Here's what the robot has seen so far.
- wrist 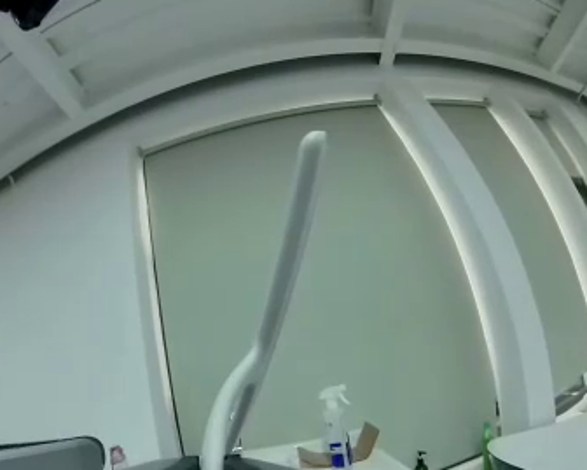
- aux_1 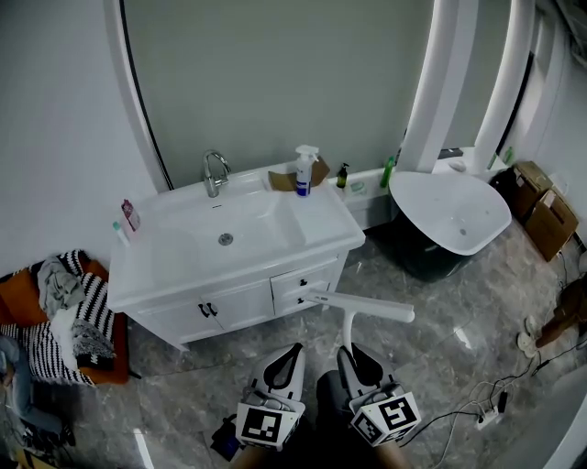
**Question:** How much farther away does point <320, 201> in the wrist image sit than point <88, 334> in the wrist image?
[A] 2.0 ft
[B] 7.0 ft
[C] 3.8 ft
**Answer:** A

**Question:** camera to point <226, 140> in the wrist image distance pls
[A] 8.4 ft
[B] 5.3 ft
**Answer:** B

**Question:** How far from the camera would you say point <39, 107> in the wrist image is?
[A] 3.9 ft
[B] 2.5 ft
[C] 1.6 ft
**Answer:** A

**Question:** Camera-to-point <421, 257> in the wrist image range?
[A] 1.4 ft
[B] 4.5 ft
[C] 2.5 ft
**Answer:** B

